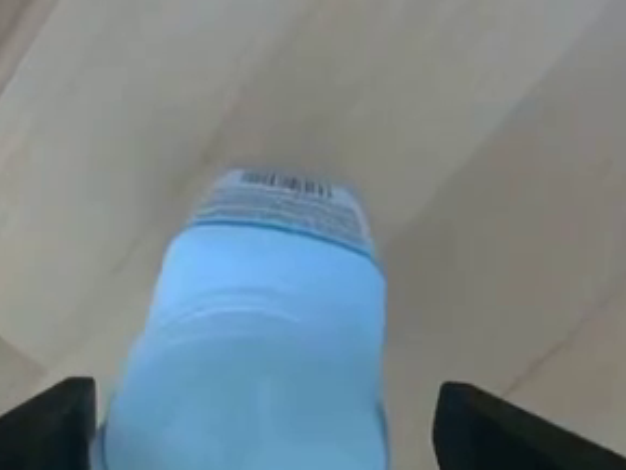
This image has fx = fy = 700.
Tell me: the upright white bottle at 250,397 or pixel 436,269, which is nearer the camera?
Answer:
the upright white bottle at 250,397
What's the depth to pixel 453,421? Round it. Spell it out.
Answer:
ten centimetres
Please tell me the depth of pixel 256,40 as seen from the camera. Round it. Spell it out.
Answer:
sixteen centimetres
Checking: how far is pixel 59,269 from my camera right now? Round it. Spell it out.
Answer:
seventeen centimetres
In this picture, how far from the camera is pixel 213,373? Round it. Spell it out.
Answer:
nine centimetres
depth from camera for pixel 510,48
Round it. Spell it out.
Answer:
sixteen centimetres
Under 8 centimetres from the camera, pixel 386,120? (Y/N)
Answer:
N
